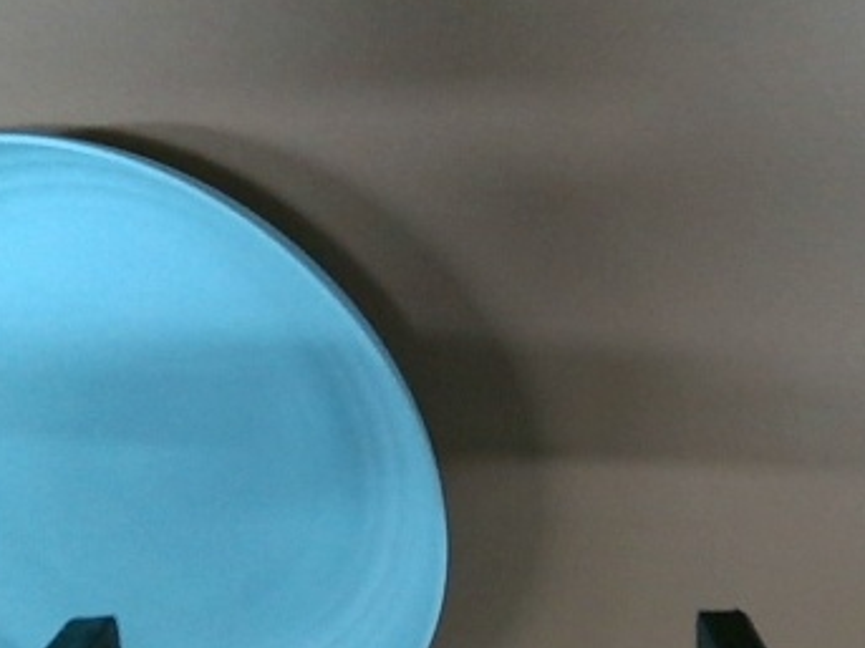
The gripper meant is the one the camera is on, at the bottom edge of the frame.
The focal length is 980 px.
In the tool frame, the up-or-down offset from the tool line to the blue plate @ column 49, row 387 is 0.015 metres up.
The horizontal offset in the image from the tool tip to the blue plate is 0.108 metres left.
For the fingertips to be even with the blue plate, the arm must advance 0.111 metres.
